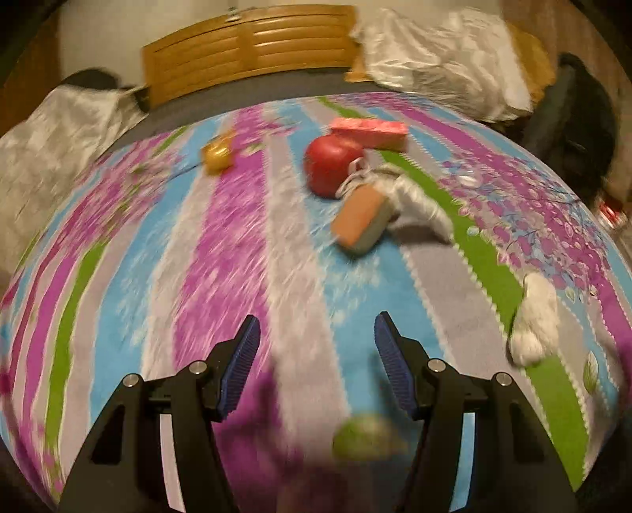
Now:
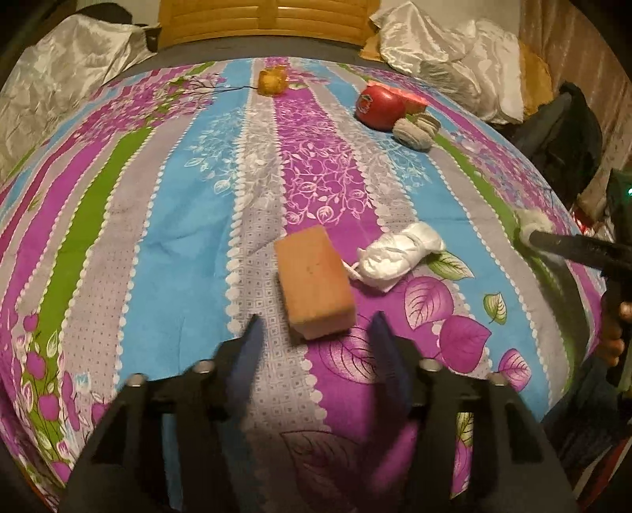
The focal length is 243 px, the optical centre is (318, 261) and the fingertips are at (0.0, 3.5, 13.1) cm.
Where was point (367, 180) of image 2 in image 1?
[274, 321]
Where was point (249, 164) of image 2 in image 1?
[157, 311]
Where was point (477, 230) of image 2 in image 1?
[451, 353]
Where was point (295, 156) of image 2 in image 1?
[194, 297]
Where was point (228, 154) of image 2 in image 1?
[144, 293]
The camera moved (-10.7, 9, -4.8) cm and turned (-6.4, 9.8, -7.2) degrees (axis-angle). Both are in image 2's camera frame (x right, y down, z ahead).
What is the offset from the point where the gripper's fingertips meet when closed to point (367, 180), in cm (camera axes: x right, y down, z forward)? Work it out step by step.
Same point in image 1: (274, 321)
Lens distortion: small
Without the rotation = (274, 321) rotated by (6.4, -9.8, 7.2) degrees = (225, 286)
Parallax in x = 225 - 367 = -142 px
Pixels from centre = 225 - 318 = -93 px
Depth = (focal length * move right - pixels from centre * move ahead) / parallax = (243 * (-10.7) - (-93) * (-4.8)) / (-142) = (-2600.1 - 446.4) / (-142) = -3046.5 / (-142) = 21.5 cm
Right of the camera: about 4.7 cm
Down from the camera: about -7.6 cm
From the fingertips = (right, down, depth) - fingertips = (4.7, -7.6, 21.5) - (0.0, 3.5, 13.1) = (4.7, -11.1, 8.4) cm
Between the fingers? no
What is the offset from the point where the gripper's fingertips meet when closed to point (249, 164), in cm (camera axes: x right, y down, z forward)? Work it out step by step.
Same point in image 1: (157, 311)
Lens distortion: too large to triangulate
Depth: about 19.6 cm
Right of the camera: about -6.0 cm
Down from the camera: about -8.5 cm
From the fingertips = (right, down, depth) - fingertips = (-6.0, -8.5, 19.6) - (0.0, 3.5, 13.1) = (-6.0, -12.0, 6.5) cm
Between the fingers? no
